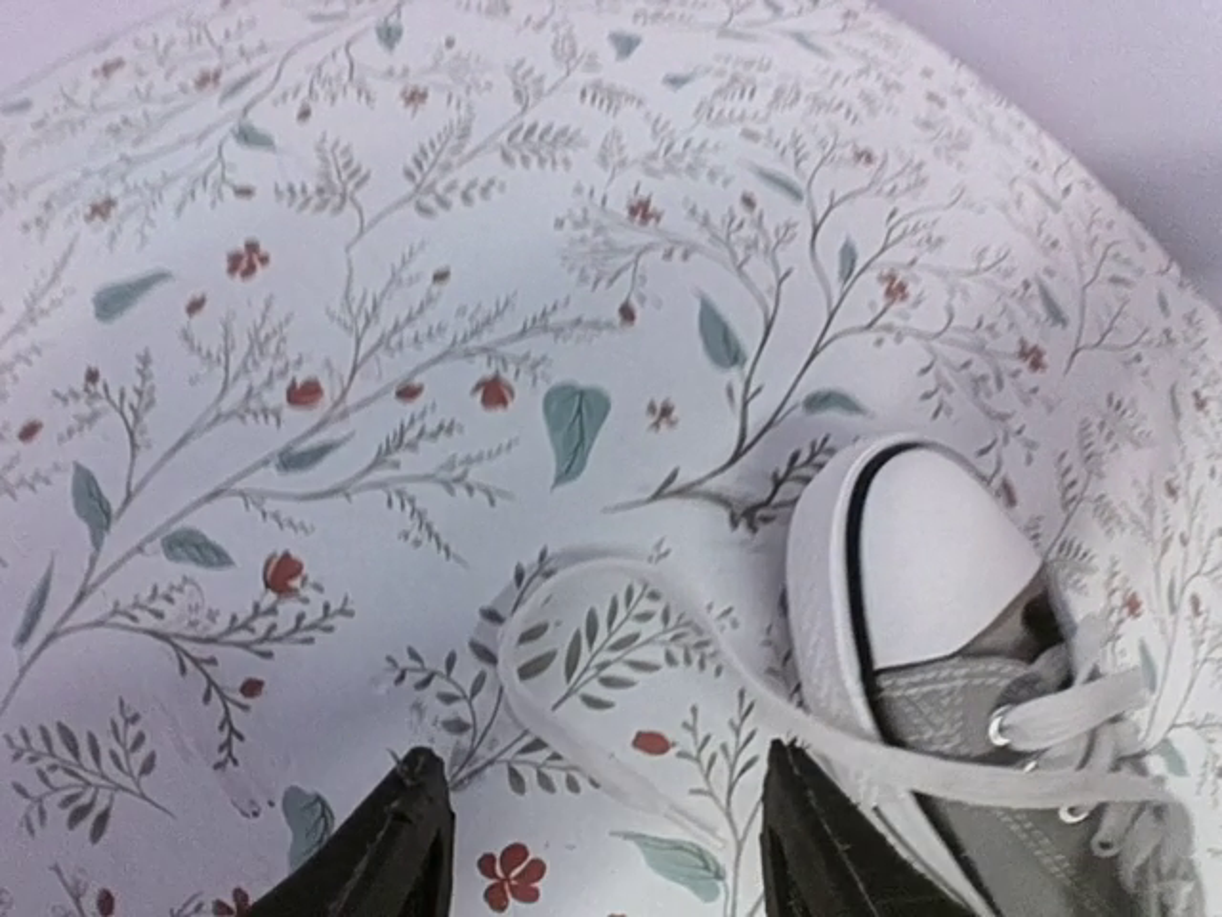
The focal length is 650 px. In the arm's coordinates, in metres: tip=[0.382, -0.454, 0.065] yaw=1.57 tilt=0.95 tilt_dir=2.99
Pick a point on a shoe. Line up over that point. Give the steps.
Shoe: at (982, 740)
Spot straight below the gripper: (560, 776)
Offset right in the image ≈ 0.089 m
Offset up in the image ≈ 0.001 m
Image right, in the arm's axes = (cos(yaw), sin(yaw)) = (cos(1.57), sin(1.57)) = (0.001, 1.000)
Image up, in the arm's axes = (-sin(yaw), cos(yaw)) = (-1.000, 0.001)
Move = offset right * image right + offset up * image up = 0.089 * (0.001, 1.000) + 0.001 * (-1.000, 0.001) = (-0.001, 0.089) m
Goal = tip + move = (0.382, -0.454) + (-0.001, 0.089) = (0.381, -0.365) m
Length of the move = sqrt((-0.001)^2 + 0.089^2) = 0.089 m
Already lined up (within 0.02 m)? 0.089 >= 0.02, so no
